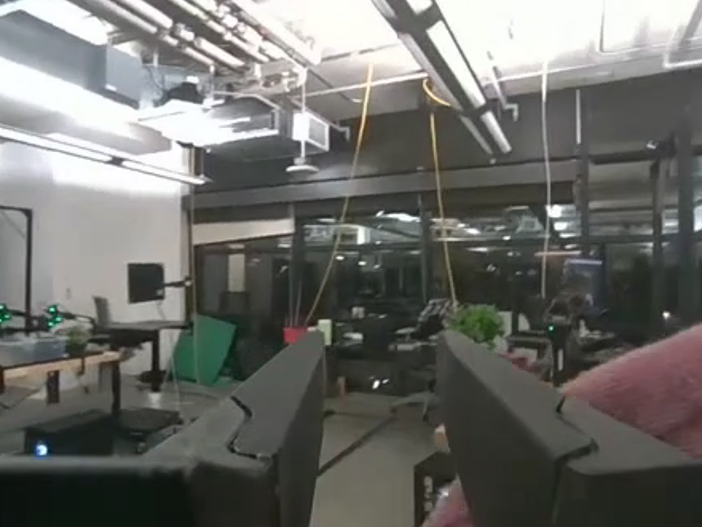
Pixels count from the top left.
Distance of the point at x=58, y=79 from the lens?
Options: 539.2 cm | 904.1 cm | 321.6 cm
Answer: 321.6 cm
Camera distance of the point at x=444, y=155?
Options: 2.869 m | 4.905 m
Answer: 4.905 m
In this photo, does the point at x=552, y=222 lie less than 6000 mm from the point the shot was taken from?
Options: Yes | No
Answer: Yes
